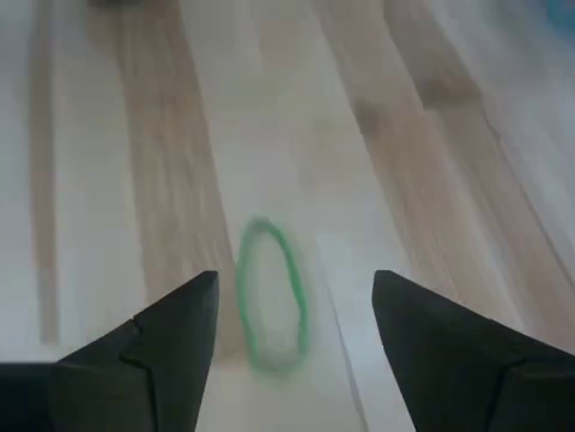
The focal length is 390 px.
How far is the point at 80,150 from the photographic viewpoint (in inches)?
8.56

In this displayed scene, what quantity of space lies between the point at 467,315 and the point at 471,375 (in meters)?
0.016

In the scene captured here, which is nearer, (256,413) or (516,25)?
(256,413)

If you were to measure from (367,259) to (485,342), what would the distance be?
0.135 m

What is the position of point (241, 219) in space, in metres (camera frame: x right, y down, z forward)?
(-0.025, 0.002, 0.207)

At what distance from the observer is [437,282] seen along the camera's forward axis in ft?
0.658

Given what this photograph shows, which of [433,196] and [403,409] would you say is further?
[433,196]

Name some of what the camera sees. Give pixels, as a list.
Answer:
- green band (273, 298)

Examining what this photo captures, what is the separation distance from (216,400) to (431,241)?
13.3 cm

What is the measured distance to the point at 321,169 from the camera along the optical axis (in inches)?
8.71

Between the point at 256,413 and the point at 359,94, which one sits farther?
the point at 359,94

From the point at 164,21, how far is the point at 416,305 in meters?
0.255

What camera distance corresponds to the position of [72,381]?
0.037m

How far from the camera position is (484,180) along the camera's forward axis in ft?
0.736

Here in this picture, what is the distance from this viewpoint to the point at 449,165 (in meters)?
0.227

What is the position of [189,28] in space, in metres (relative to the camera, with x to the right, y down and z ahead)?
(-0.066, -0.126, 0.257)

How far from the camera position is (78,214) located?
0.203 m

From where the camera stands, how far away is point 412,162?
0.743 feet
